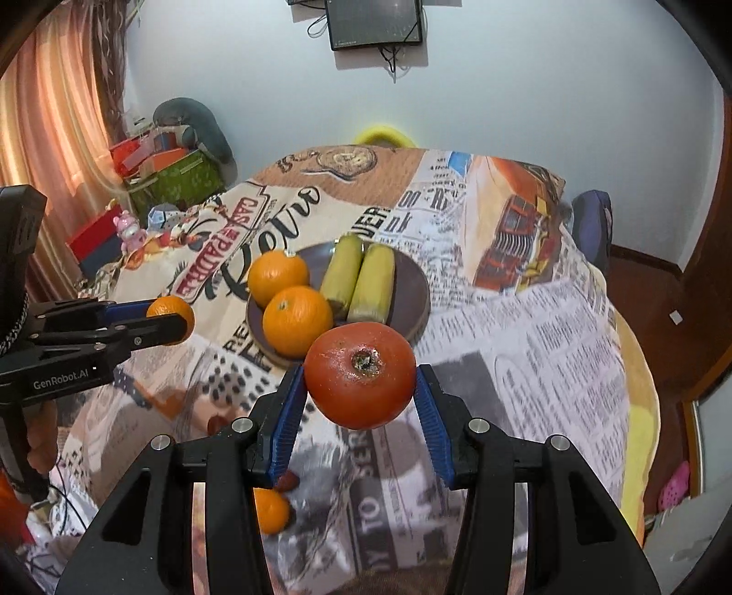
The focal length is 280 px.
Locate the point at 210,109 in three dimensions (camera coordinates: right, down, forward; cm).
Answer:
(-85.0, -112.1, 118.5)

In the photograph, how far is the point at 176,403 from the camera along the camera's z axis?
0.225 m

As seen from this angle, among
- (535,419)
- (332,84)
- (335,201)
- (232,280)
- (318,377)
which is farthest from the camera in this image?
(332,84)

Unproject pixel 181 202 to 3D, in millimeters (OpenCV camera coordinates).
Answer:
(-941, -539, 1235)

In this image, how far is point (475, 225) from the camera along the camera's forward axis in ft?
1.261

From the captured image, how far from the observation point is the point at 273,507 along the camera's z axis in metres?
0.142

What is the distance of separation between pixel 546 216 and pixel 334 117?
1.150 metres

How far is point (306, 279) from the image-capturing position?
29.1cm

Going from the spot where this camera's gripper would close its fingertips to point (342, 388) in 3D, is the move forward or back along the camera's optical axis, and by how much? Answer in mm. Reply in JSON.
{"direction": "back", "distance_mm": 26}

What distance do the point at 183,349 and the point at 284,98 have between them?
137.6 centimetres

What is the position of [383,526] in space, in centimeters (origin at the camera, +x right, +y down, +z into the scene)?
(1.8, 15.5, 15.1)

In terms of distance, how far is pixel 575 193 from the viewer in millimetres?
1039

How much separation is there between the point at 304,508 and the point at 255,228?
0.422 metres

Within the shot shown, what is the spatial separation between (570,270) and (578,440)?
239 mm

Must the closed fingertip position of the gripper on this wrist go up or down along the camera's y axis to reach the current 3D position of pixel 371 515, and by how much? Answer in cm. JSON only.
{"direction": "down", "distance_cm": 11.3}

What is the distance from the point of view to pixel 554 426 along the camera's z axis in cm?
18.0

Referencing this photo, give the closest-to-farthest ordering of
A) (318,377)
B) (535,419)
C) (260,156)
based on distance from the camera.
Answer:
1. (318,377)
2. (535,419)
3. (260,156)

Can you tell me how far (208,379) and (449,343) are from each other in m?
0.238

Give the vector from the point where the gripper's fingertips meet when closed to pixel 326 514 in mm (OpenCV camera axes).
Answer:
(-23, 113, 29)

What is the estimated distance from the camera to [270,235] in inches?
16.10

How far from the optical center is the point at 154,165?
1035 millimetres

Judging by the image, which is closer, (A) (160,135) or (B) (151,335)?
(B) (151,335)

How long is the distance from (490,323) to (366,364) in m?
0.205

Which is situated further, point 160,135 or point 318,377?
point 160,135

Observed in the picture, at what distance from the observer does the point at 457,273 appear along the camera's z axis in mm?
326

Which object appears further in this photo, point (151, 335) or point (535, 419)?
point (535, 419)

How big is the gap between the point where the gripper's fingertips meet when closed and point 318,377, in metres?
0.028
